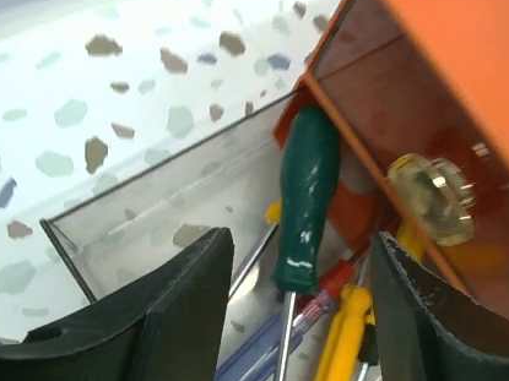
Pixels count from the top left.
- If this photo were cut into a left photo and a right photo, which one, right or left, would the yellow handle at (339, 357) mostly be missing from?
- left
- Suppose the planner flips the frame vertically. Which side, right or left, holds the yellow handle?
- right
